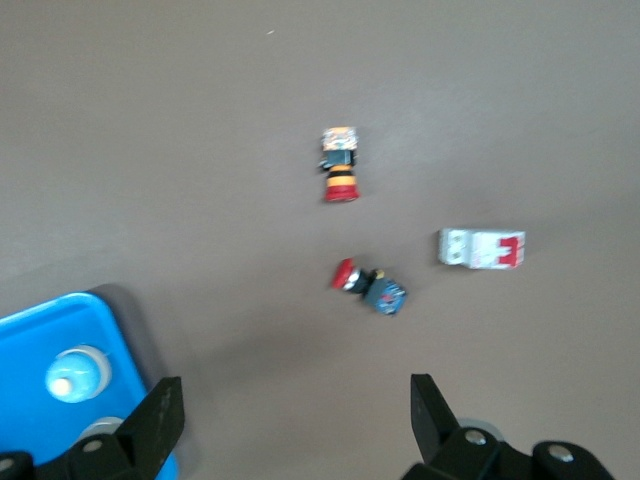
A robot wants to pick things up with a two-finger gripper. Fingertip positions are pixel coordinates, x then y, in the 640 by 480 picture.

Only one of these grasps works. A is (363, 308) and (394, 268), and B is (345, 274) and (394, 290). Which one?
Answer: A

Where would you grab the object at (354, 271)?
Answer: [[357, 304], [382, 259]]

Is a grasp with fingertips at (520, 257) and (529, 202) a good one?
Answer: No

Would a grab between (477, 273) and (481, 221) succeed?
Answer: Yes

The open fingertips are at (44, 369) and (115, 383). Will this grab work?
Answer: Yes

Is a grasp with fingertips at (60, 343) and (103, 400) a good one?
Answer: Yes

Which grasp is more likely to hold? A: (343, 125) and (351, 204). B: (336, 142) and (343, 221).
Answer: A

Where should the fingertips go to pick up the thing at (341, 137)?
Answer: [[312, 167], [363, 164]]

